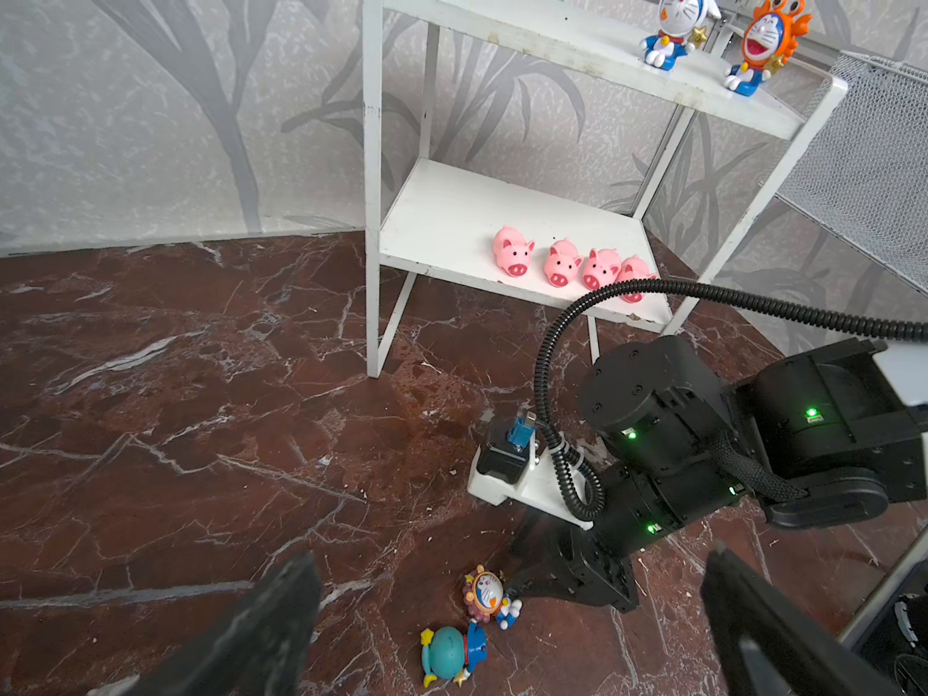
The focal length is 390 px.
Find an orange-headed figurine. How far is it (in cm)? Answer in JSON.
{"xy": [771, 42], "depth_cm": 24.9}
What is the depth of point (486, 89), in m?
0.627
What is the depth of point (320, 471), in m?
0.373
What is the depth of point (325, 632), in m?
0.298
